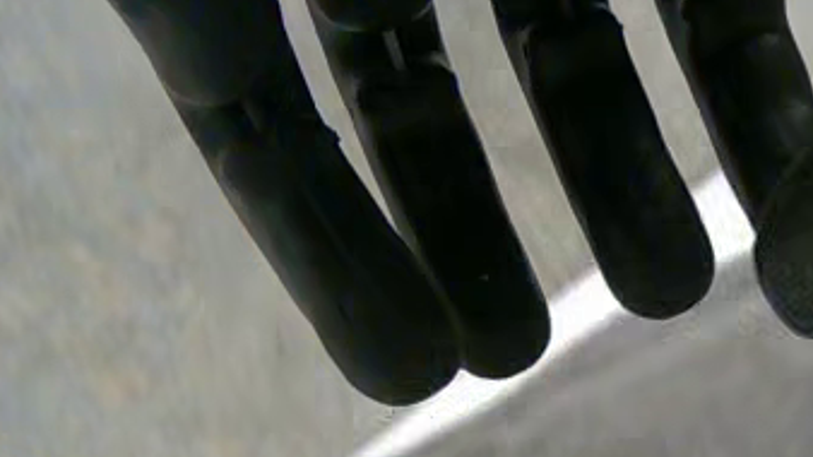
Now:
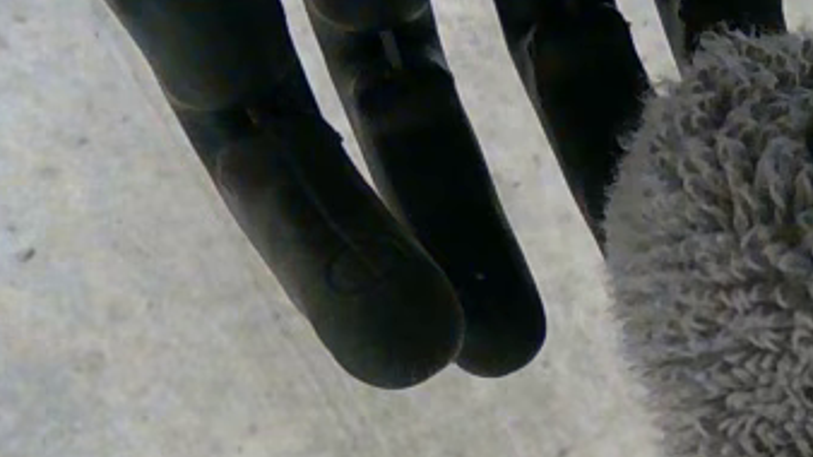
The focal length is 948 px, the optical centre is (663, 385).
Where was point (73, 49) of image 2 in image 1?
out of view
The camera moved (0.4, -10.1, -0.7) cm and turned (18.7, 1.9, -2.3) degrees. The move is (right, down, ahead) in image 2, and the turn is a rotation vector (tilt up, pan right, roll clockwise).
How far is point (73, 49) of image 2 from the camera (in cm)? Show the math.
Match in image 1: out of view, so can't triangulate
Depth by eye ~ 68.2 cm
